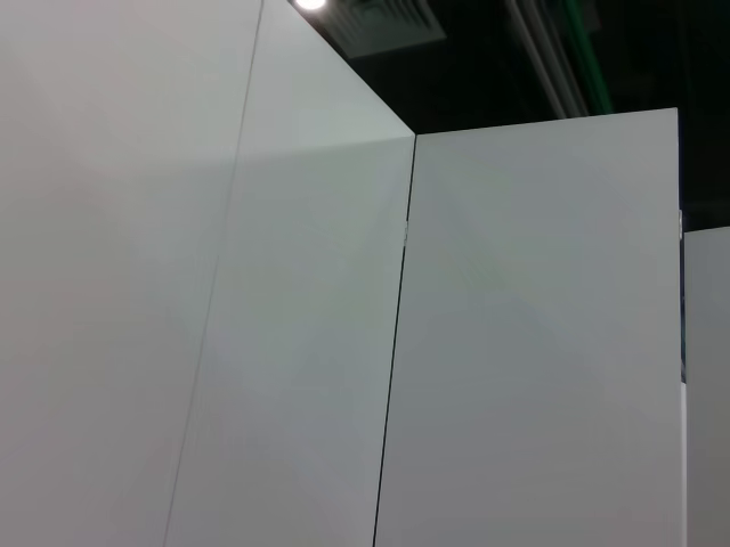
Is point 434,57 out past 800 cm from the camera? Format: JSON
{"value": false}
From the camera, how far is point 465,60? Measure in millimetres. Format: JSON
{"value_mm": 3395}
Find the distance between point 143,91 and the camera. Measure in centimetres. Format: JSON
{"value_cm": 65.8}
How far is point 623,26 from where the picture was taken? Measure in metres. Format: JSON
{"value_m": 3.483}
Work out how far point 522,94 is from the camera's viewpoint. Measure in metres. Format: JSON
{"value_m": 3.591}
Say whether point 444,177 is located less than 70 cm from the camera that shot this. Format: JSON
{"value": false}
